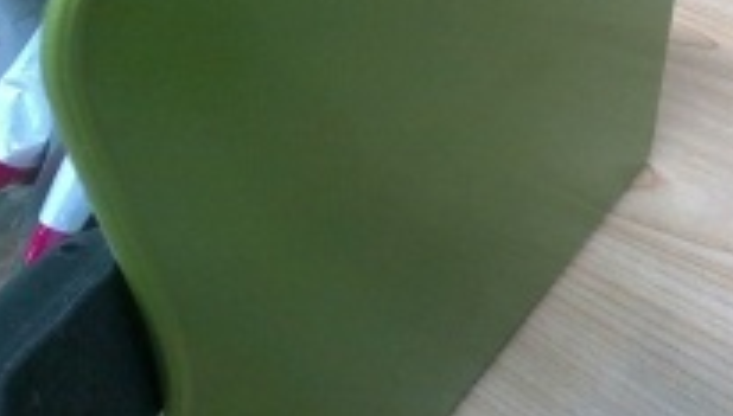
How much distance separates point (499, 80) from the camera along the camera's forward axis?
0.114 meters

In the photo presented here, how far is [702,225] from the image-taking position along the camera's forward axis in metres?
0.193

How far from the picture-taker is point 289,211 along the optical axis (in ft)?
0.282

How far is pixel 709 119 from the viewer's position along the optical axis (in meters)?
0.219

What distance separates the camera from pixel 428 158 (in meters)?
0.104

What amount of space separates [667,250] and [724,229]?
0.64 inches

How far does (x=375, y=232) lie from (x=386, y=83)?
0.82 inches

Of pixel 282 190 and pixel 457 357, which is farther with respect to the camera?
pixel 457 357

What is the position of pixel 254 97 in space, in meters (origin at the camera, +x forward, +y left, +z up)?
(0.075, 0.011, 0.011)

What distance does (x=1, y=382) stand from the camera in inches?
2.39

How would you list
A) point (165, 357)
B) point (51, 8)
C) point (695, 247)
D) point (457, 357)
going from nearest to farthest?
1. point (51, 8)
2. point (165, 357)
3. point (457, 357)
4. point (695, 247)

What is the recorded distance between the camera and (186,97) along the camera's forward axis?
0.226ft

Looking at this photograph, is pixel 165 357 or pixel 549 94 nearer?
pixel 165 357

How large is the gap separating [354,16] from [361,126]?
0.013 metres

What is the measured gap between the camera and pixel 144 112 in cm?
6.6

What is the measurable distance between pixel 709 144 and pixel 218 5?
0.181 meters

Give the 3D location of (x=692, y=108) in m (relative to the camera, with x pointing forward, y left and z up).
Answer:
(0.224, -0.095, 0.029)

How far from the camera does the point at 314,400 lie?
10.6cm

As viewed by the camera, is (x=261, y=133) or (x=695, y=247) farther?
(x=695, y=247)

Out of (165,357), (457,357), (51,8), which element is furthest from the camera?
(457,357)

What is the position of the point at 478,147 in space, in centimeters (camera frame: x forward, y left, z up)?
(11.8, -1.7, 0.9)

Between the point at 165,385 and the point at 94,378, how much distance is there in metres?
0.012
